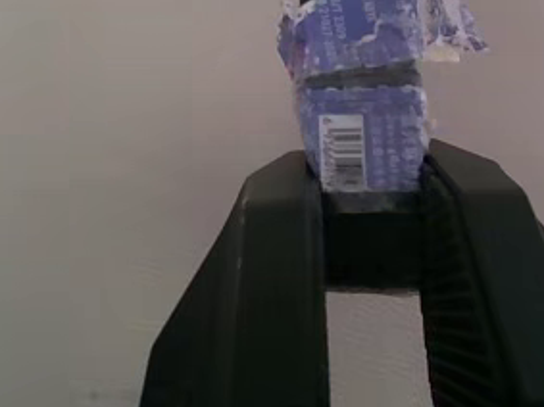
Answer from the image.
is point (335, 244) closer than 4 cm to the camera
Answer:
no
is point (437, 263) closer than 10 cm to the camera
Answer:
yes
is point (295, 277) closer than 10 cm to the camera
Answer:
yes
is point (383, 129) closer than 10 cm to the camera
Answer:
yes
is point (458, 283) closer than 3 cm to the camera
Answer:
no
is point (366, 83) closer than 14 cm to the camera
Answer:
yes
